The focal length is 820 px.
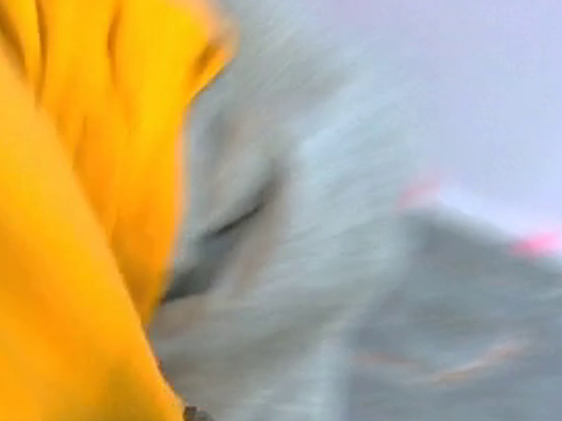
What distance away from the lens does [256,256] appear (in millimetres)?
327

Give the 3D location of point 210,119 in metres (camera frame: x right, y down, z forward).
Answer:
(-0.030, -0.038, 0.349)

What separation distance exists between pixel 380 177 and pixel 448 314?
226mm

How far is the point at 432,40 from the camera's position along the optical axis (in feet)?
1.50

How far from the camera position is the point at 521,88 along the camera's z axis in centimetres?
46.9

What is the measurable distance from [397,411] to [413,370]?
0.03 m

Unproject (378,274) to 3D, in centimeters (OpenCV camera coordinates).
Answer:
(4.0, 2.7, 34.2)

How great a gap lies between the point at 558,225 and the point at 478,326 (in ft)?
0.27

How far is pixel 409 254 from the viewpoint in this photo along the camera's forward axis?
56.7 cm

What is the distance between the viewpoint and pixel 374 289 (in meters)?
0.34

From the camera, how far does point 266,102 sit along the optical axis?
0.35 meters

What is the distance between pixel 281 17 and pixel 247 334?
14.7 cm

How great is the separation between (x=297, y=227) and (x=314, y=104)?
59mm

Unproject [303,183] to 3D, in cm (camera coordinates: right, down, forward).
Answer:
(0.8, -1.0, 32.4)

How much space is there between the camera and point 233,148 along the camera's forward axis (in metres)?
0.34

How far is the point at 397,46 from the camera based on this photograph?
1.534 ft

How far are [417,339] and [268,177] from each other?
0.815ft

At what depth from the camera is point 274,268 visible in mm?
320
